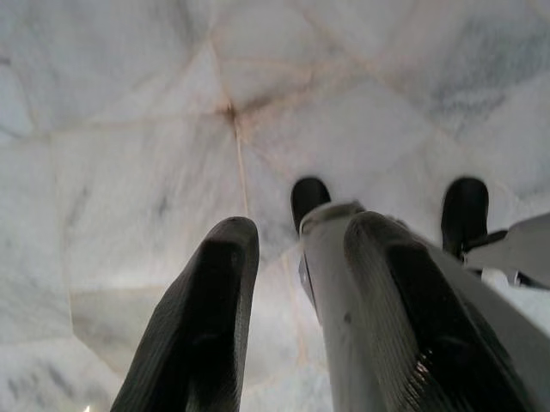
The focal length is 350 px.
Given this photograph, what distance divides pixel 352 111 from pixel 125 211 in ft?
1.542

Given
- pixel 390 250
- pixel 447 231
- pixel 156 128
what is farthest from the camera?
pixel 156 128

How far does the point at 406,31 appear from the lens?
2.019 feet

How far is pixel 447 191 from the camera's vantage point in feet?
2.048

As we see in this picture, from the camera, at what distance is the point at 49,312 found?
704mm

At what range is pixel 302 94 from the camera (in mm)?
634

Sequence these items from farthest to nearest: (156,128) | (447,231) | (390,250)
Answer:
(156,128) > (447,231) > (390,250)

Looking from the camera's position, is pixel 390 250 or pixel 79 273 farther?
pixel 79 273

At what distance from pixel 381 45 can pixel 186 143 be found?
39.7cm

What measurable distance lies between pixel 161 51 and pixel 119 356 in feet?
1.975

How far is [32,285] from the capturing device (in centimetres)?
70.4

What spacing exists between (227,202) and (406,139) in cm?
34.6

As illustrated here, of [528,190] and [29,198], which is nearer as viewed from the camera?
[528,190]

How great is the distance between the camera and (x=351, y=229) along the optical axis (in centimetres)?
10.0

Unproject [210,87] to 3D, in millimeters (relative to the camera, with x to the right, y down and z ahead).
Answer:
(-124, -218, 648)

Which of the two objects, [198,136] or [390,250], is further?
[198,136]

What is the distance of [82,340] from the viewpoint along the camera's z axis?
70.0cm

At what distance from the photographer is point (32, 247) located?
2.295ft

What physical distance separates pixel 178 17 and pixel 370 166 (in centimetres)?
45.2

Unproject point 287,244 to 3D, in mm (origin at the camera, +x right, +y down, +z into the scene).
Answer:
(19, 73, 652)

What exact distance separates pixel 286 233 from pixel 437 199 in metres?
0.281

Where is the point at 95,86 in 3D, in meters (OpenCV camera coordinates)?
(-0.349, -0.229, 0.668)

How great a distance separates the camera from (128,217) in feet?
2.222
